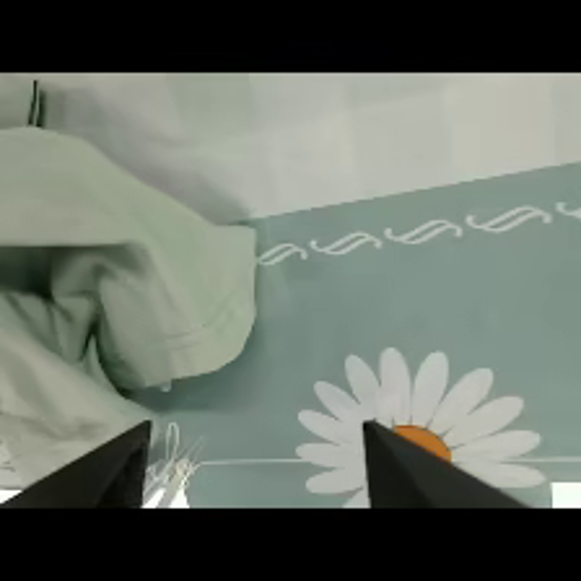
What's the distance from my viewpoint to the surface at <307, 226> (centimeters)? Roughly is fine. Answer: Roughly 29 centimeters from the viewpoint.
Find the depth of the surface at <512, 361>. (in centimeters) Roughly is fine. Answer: 28 centimeters or so.
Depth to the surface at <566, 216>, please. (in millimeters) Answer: Looks like 253 millimeters.
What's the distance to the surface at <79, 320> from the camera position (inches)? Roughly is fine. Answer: Around 13 inches.
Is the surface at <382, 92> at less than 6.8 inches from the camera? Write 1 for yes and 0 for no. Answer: 0
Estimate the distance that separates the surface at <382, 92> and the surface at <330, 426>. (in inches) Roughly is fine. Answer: I get 7 inches.
